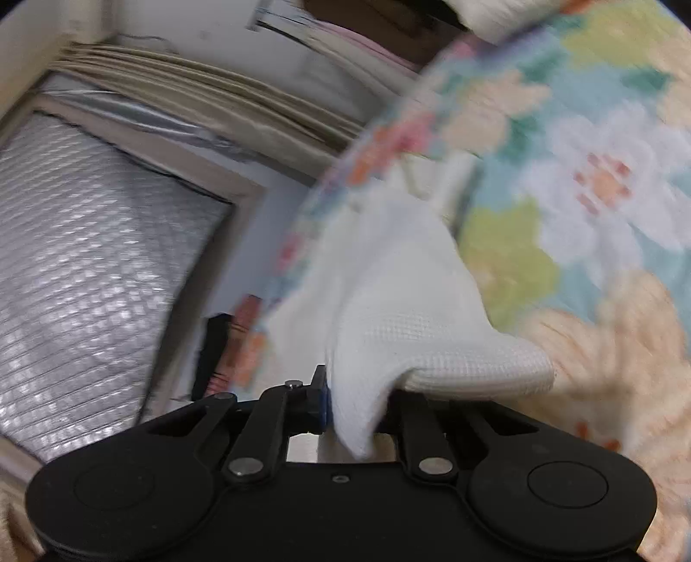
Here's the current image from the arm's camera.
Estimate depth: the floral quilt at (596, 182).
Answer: 14.2 cm
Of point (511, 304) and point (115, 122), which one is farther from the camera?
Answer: Point (115, 122)
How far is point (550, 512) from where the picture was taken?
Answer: 3.7 cm
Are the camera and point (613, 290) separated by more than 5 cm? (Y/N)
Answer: Y
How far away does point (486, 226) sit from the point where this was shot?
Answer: 22.9 cm
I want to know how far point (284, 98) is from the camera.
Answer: 121.2 cm
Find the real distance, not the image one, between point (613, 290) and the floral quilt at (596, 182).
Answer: 7.5 cm
